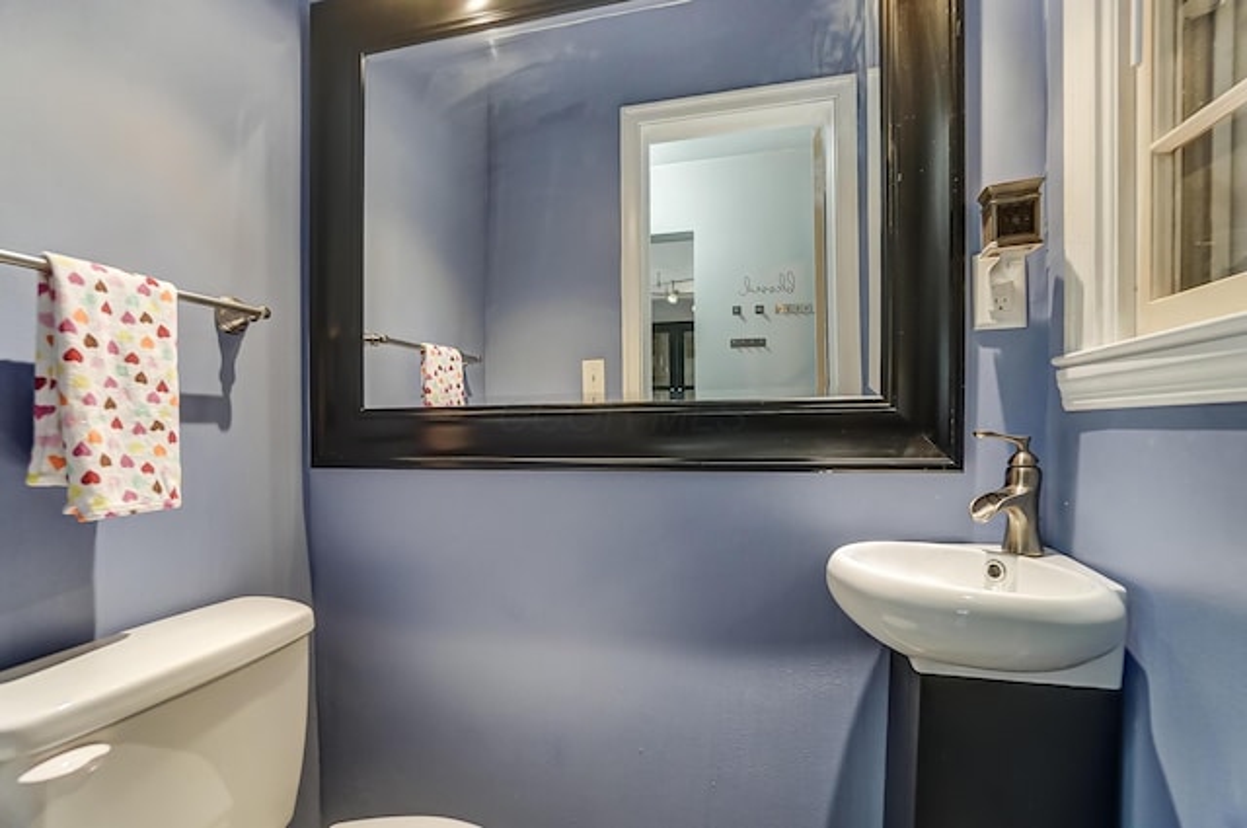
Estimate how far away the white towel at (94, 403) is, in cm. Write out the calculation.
Edges: (91, 261), (89, 521)
Physical size ≈ 35.3 cm
Apparent size = √((91 - 89)² + (521 - 261)²) = 260 px
Focal length ≈ 590 px
Distance = focal length · physical size / apparent size = 590 · 35.3 / 260 = 80.1 cm
